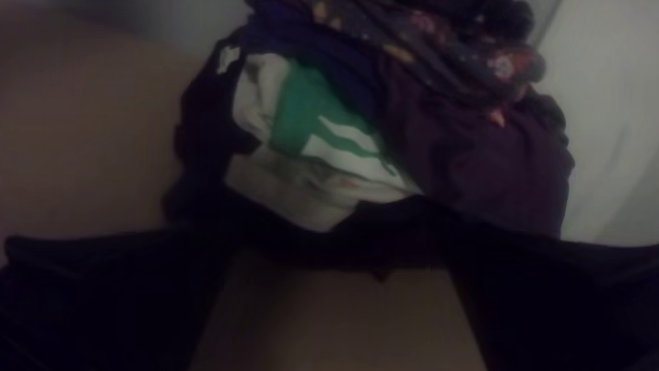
how far behind pixel <260, 151>, depth-wise, is pixel <190, 210>? My estimate is 3.0 cm.
Give me the range from the camera to pixel <97, 207>. It's roughly 19.2 cm from the lens.
distance camera pixel <430, 194> Around 19.9 cm.
Kindly provide the distance between pixel <353, 61> and pixel <97, 207>. Estimated: 21.5 cm.
